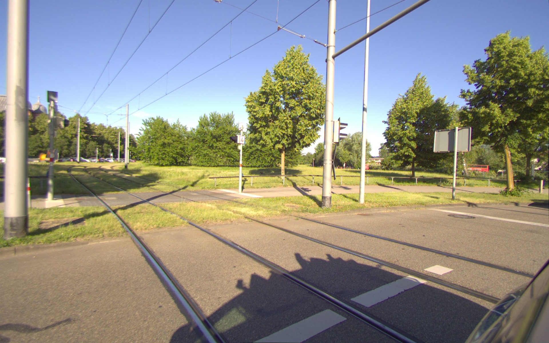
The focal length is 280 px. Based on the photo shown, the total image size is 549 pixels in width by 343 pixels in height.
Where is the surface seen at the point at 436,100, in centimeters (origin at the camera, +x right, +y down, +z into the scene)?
(1345, -531, 2306)

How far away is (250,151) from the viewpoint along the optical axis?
47.7 m

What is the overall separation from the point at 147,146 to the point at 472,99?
45.7m

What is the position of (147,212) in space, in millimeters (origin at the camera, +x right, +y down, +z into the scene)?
(-3738, 1295, 8578)

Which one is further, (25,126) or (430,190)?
(430,190)

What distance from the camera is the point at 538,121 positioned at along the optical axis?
16.8m

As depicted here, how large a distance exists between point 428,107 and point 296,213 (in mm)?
18775

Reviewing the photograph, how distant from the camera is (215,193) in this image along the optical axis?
46.4 feet

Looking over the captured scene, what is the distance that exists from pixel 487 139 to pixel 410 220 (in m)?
13.1

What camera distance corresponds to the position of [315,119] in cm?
2018

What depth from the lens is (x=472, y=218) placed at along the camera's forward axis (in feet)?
28.6

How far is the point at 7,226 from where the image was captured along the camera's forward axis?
201 inches

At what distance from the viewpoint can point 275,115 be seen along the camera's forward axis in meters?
21.4

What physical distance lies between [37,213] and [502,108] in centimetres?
2032

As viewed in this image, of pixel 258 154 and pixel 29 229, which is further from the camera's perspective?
pixel 258 154

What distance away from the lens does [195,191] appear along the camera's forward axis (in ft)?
47.8

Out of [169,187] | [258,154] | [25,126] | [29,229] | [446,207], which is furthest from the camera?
[258,154]

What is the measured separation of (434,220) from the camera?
29.5ft

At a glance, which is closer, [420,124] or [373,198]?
[373,198]

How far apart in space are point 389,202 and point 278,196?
4669mm

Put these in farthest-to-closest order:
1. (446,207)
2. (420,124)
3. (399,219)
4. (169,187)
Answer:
1. (420,124)
2. (169,187)
3. (446,207)
4. (399,219)

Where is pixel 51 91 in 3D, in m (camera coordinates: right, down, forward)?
(-7.99, -2.68, 10.32)

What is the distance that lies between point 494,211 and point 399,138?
1567 cm
